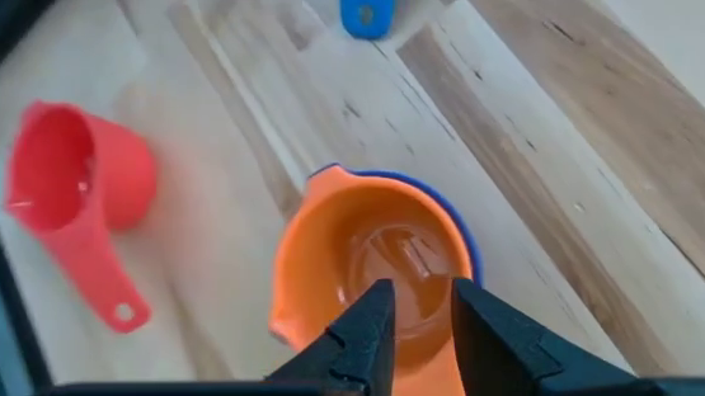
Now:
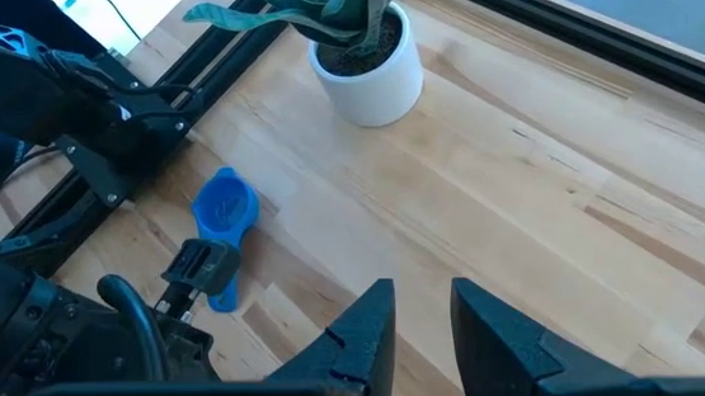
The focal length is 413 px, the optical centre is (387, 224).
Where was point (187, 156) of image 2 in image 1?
out of view
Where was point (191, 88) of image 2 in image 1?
out of view
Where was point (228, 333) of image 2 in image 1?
[367, 75]
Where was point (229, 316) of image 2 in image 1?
[373, 47]
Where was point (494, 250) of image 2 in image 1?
out of view
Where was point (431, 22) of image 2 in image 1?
out of view
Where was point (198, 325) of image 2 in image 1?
[318, 56]
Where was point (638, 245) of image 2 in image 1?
out of view
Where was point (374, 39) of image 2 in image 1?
out of view
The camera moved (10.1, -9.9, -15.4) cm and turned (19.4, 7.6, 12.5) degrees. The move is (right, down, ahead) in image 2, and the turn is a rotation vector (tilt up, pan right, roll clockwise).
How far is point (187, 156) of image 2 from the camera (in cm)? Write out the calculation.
In image 1: out of view, so can't triangulate
Estimated depth ≈ 47.3 cm
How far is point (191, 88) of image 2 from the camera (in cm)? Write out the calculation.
In image 1: out of view, so can't triangulate
Estimated depth ≈ 48.4 cm
